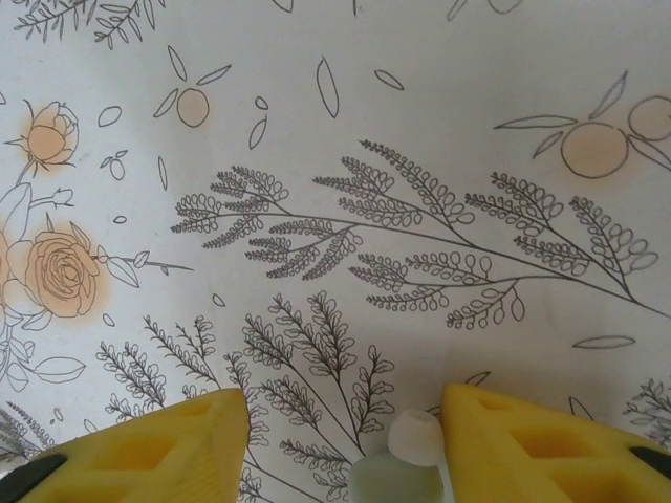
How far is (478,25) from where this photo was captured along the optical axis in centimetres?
8.1

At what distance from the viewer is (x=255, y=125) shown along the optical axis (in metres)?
0.097

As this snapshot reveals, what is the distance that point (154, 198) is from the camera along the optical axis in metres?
0.108

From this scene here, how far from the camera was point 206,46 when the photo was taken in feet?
0.320

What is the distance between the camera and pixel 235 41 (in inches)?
3.76

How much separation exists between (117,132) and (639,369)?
0.440 feet

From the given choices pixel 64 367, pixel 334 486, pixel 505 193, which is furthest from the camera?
pixel 64 367

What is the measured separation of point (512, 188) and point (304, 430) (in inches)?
3.02

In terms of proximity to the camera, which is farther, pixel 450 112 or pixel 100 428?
pixel 100 428

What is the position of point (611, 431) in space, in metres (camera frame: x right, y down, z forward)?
(0.046, 0.030, 0.068)

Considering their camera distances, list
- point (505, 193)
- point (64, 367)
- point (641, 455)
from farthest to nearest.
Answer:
1. point (64, 367)
2. point (505, 193)
3. point (641, 455)

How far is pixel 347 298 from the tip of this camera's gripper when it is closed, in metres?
0.025

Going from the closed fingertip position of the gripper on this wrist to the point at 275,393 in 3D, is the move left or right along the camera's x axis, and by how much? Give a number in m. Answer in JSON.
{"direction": "left", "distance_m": 0.018}

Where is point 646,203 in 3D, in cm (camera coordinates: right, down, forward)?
(5.9, -0.9, 7.7)

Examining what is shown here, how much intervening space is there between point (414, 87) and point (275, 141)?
34 millimetres

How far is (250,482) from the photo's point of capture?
0.368ft

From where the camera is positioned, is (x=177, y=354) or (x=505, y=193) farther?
(x=177, y=354)

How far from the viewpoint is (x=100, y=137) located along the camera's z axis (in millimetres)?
110

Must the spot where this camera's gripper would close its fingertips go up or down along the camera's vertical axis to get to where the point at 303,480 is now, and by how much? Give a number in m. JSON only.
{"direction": "down", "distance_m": 0.025}

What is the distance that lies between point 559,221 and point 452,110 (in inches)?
1.23

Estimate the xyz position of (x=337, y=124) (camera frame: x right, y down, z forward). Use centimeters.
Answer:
(0.0, -2.8, 9.2)

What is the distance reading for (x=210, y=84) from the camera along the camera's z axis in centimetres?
9.9

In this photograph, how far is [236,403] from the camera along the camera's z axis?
8.7cm

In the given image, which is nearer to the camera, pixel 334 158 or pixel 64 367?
pixel 334 158

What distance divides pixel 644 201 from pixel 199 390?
0.372ft

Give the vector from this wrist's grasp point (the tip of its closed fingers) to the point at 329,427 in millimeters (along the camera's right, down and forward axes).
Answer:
(-3, 9, 10)

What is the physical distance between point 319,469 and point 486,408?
50 millimetres
